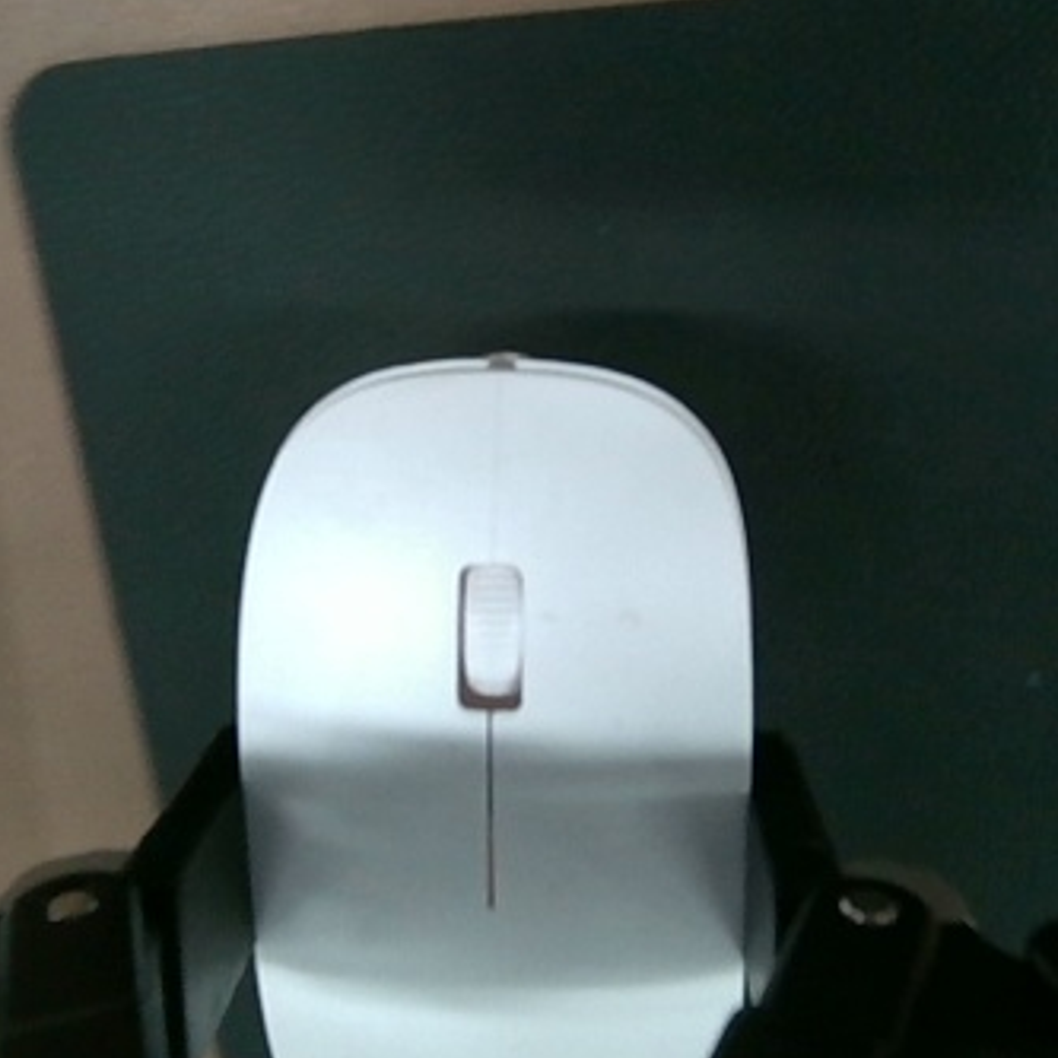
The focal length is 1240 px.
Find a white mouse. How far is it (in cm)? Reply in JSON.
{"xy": [494, 621], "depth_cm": 12.9}
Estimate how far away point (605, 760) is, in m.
0.13
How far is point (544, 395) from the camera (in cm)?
12.9
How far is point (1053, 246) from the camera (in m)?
0.17
